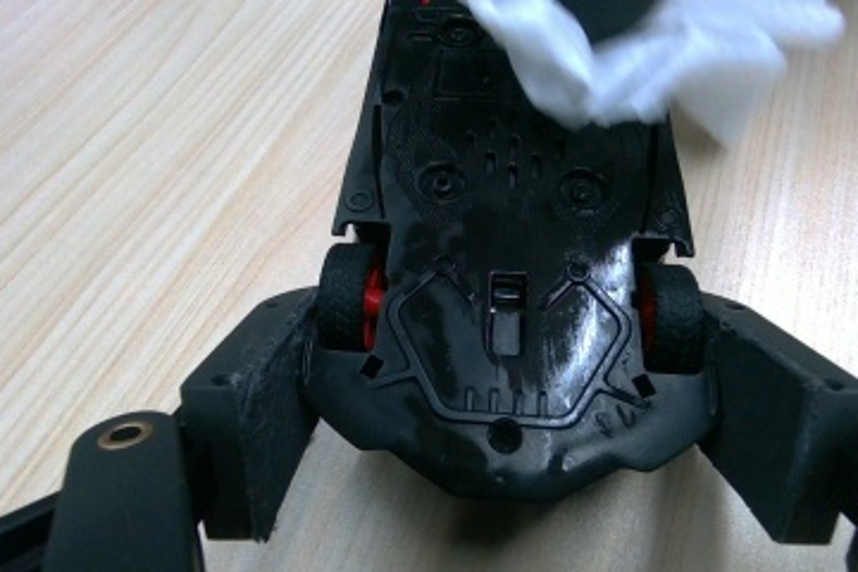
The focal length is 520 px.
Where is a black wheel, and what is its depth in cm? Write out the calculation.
Location: (670, 301)
Endpoints: (667, 266), (674, 373)
Size in the image = sqrt((674 - 667)^2 + (373 - 266)^2) = 107 px
True size: about 1.7 cm
Distance = focal length * true size / size in the image = 520 * 1.7 / 107 = 8.3 cm
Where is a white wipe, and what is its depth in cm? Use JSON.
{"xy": [697, 58], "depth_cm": 10.3}
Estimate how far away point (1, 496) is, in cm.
12.4
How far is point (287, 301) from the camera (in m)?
0.085
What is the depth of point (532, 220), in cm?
8.7
